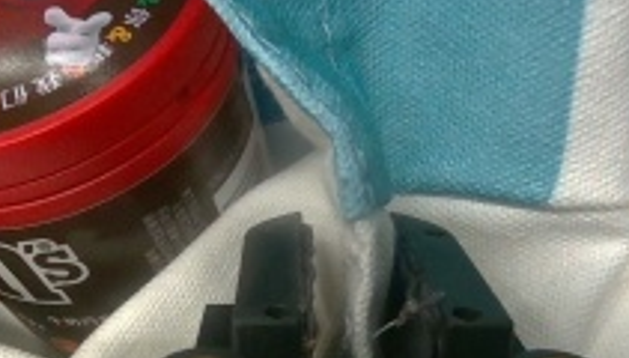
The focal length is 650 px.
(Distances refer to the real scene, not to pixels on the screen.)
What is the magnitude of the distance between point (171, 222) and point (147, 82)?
2.1cm

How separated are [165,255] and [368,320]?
3.3cm

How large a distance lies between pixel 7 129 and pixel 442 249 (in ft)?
0.196

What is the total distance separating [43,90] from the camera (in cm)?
8.6

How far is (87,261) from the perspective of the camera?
0.102 m

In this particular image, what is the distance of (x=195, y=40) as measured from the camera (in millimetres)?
96

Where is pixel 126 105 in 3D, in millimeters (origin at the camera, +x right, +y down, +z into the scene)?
(-26, -10, 89)

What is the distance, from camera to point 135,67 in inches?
3.49

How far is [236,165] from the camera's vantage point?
103 mm

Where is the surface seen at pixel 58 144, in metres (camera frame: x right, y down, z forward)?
(-0.034, -0.005, 0.086)

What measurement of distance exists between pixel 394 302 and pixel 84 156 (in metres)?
0.047

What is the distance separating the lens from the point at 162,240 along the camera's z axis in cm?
9.5

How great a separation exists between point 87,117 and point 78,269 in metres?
0.030

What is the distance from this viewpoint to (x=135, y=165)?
0.311ft

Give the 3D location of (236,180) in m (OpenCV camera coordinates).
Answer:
(-0.012, 0.000, 0.103)

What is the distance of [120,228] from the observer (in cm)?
10.1

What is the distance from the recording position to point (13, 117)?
0.277 feet
